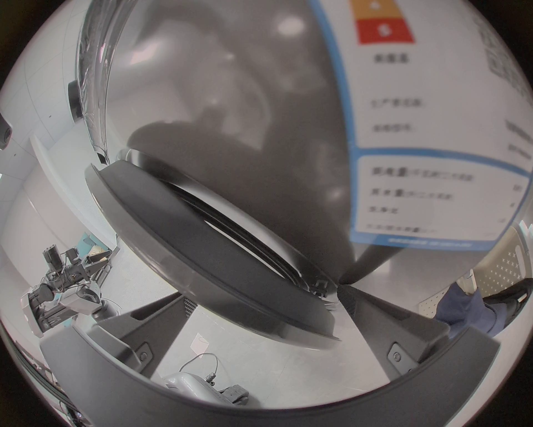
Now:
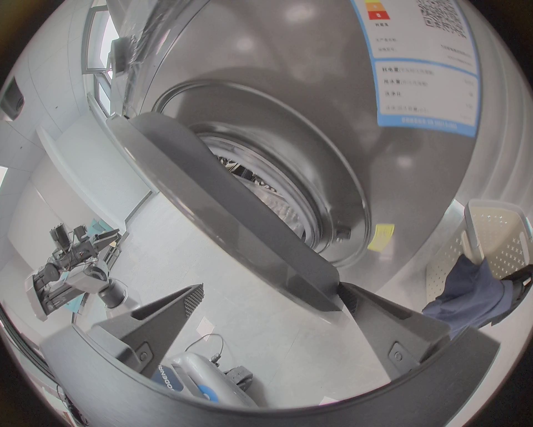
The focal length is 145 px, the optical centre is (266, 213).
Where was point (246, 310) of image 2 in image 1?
[237, 335]
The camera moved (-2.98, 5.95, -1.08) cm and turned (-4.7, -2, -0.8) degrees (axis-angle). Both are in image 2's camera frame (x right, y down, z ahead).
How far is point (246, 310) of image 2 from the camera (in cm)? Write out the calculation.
Same point in image 1: (237, 335)
Lens distortion: too large to triangulate
Depth by eye: about 59.0 cm
